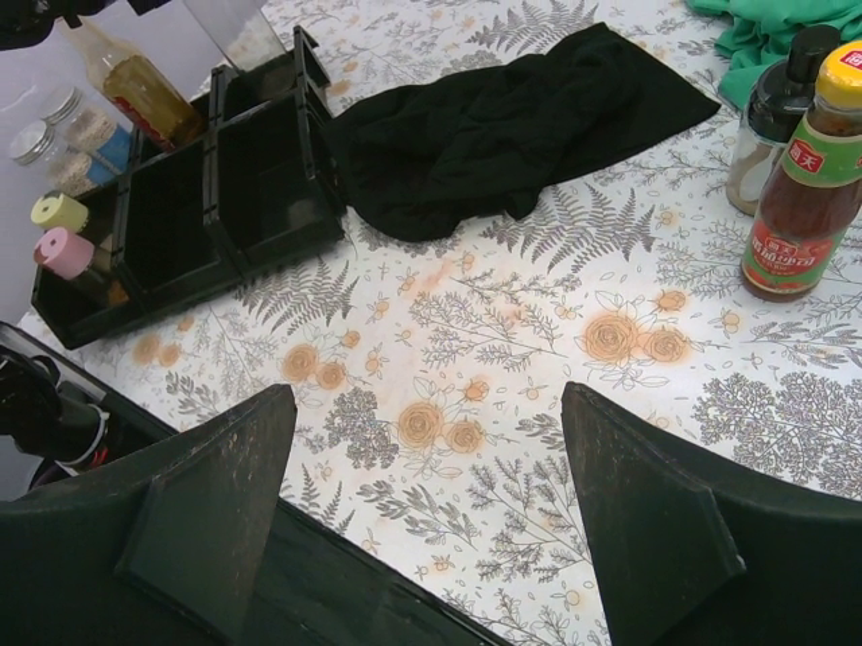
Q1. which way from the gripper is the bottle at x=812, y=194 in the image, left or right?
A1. right

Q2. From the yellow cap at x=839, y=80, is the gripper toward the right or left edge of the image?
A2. left

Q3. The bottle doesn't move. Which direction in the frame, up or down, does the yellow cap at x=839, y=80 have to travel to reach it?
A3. down

